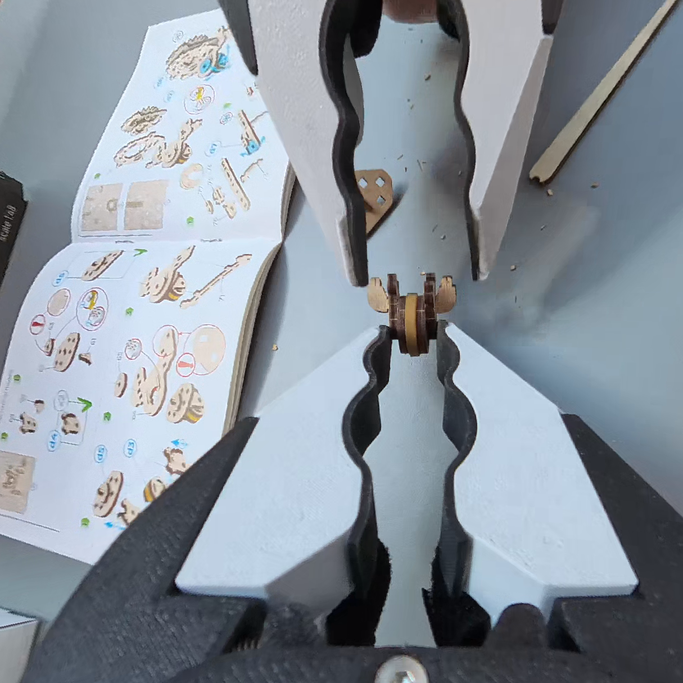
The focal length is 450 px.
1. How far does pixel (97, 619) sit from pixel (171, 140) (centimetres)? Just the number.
26.0
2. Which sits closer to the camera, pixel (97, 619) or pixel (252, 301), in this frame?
pixel (97, 619)
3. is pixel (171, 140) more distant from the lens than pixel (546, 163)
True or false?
true
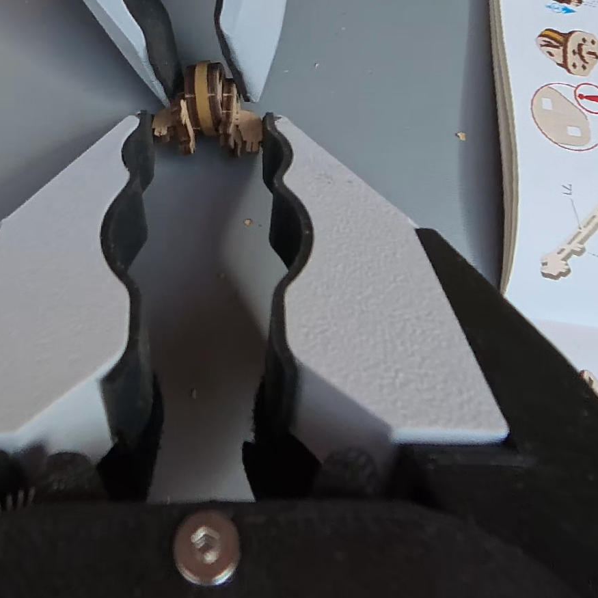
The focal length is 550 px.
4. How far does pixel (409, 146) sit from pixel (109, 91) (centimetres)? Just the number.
9.1
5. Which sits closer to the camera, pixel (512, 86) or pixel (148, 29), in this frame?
pixel (148, 29)
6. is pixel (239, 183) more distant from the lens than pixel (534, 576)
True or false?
true
